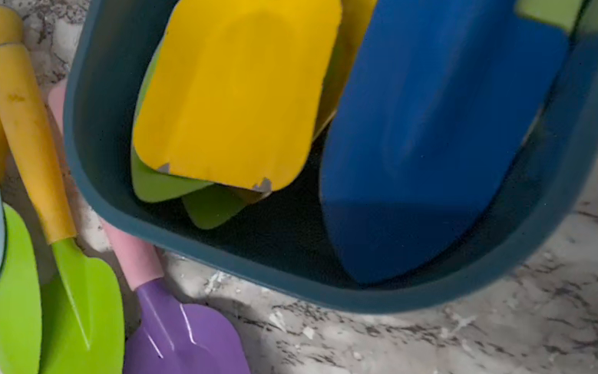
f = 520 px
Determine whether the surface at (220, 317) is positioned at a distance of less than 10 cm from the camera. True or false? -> False
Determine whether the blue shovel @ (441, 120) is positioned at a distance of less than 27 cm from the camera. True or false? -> True
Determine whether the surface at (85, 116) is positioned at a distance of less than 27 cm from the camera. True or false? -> True
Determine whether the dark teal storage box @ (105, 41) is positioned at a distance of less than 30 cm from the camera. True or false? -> True
